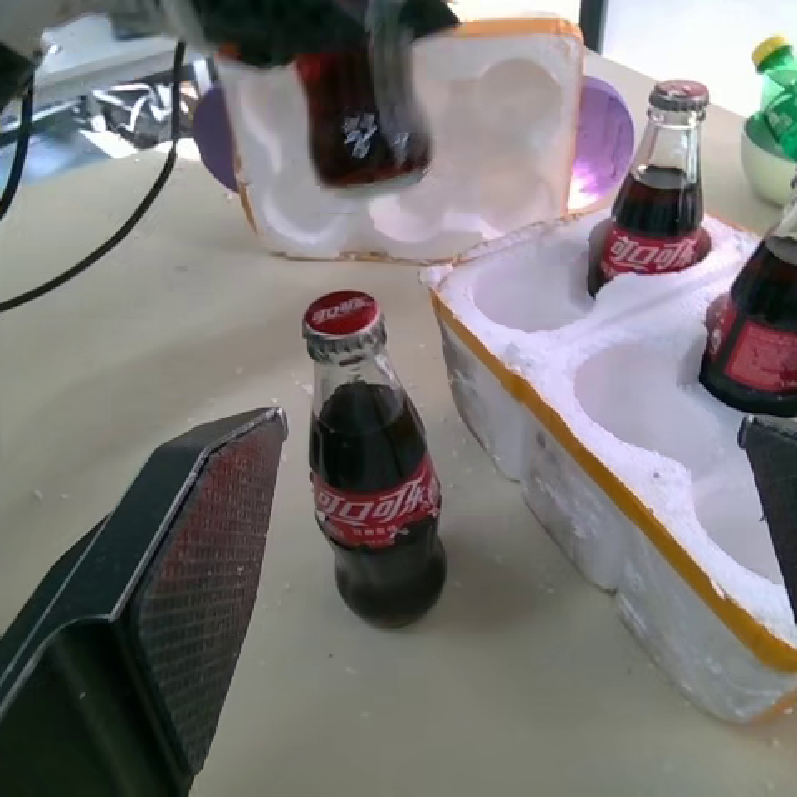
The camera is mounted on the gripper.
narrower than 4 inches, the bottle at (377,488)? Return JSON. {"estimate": true}
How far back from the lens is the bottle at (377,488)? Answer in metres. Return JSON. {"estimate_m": 0.256}
